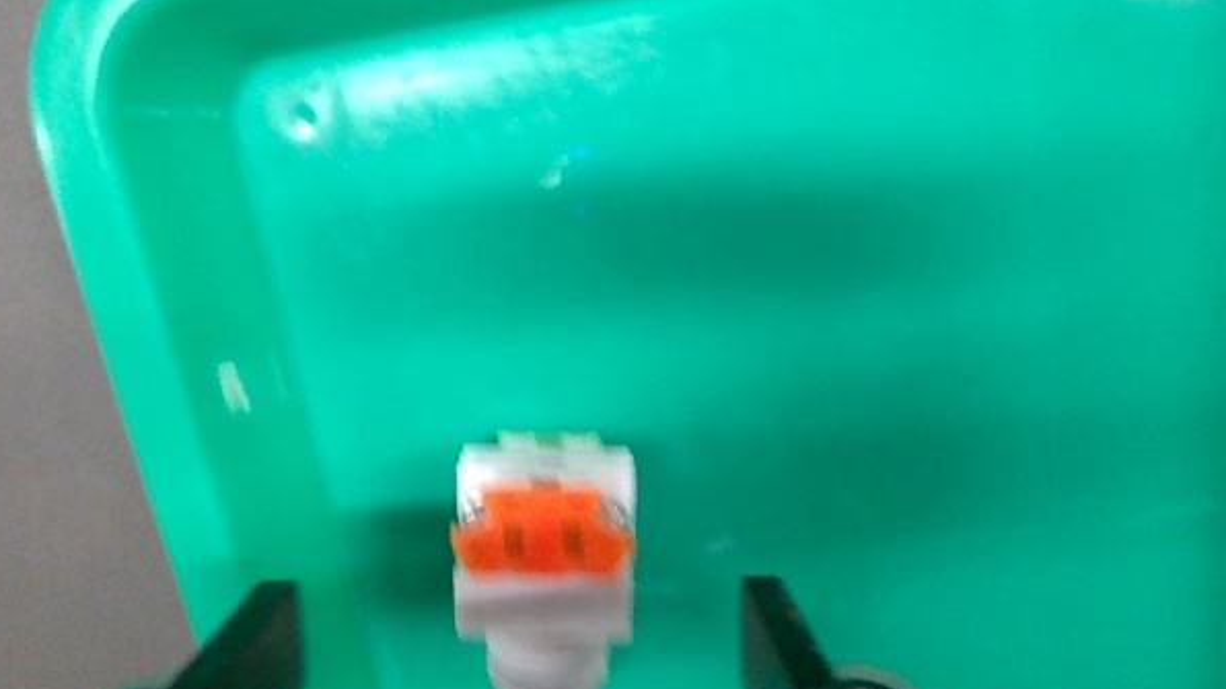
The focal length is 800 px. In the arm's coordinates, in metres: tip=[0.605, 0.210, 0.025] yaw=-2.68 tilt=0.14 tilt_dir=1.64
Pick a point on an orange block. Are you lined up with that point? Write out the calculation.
Orange block: at (546, 564)
Spot straight below the gripper: (524, 635)
Gap right in the picture ≈ 0.004 m
Gap up in the picture ≈ 0.016 m
Picture right, in the arm's axes = (cos(yaw), sin(yaw)) = (cos(-2.68), sin(-2.68)) = (-0.895, -0.445)
Picture up, in the arm's axes = (-sin(yaw), cos(yaw)) = (0.445, -0.895)
Move = gap right · picture right + gap up · picture up = 0.004 · (-0.895, -0.445) + 0.016 · (0.445, -0.895) = (0.004, -0.016) m
Goal = tip + move = (0.605, 0.210) + (0.004, -0.016) = (0.609, 0.194) m
Distance to move = √(0.004² + (-0.016)²) = 0.016 m
Lined up (within 0.02 m)? 0.016 < 0.02, so yes
